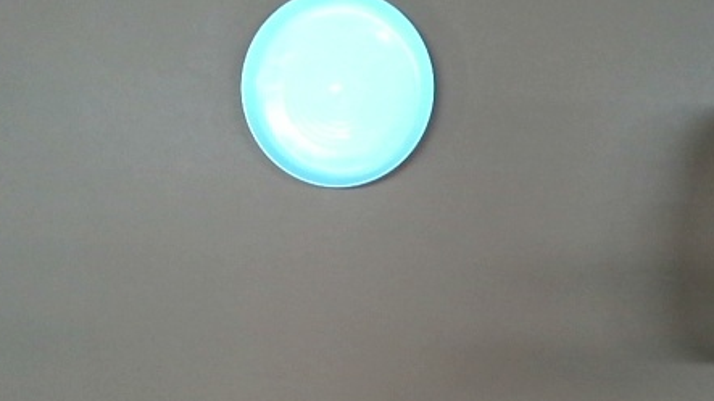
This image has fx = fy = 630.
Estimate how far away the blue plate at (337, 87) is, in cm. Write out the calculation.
Real size ≈ 18.6 cm
Opposite edges: (240, 88), (434, 88)
Apparent size = 434 − 240 = 194 px
Depth = focal length × real size ÷ apparent size = 630 × 18.6 ÷ 194 = 60.4 cm
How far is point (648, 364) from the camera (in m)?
0.642
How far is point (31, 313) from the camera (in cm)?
65.9
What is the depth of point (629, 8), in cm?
59.2
